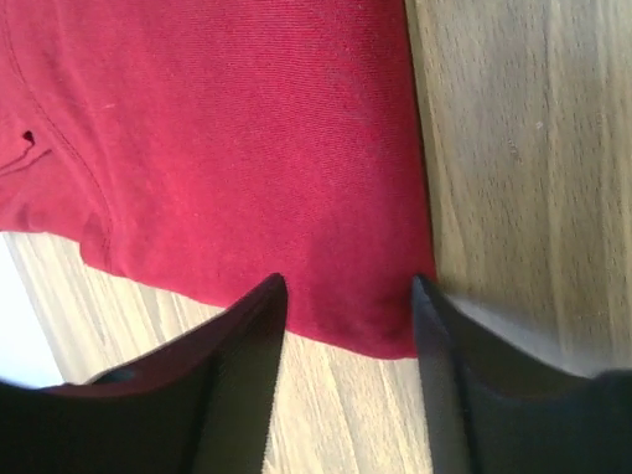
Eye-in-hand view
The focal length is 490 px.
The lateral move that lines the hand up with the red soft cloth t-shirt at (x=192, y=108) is 2.2 inches left.
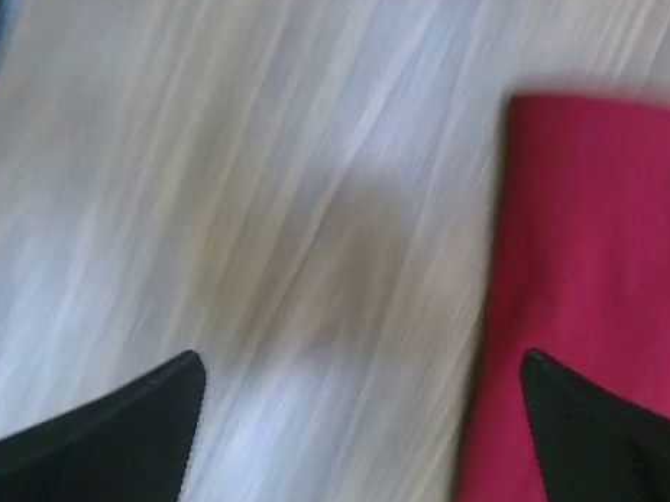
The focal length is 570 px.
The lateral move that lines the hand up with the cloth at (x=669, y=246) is 4.2 inches right.
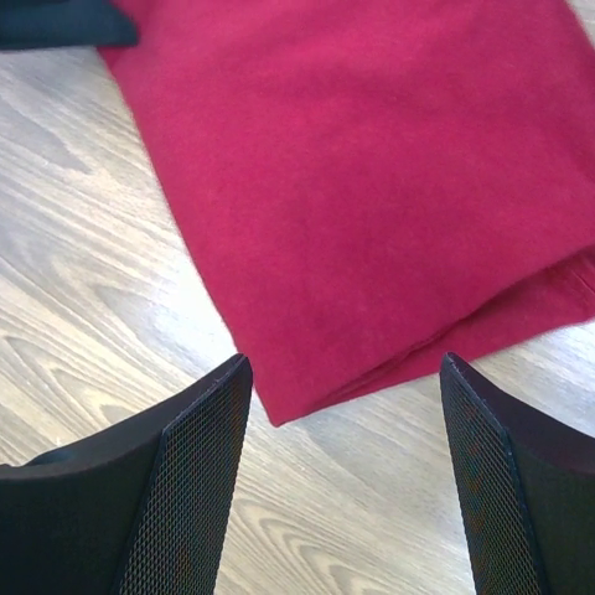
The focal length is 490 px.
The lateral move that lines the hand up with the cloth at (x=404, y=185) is 1.1 inches right.
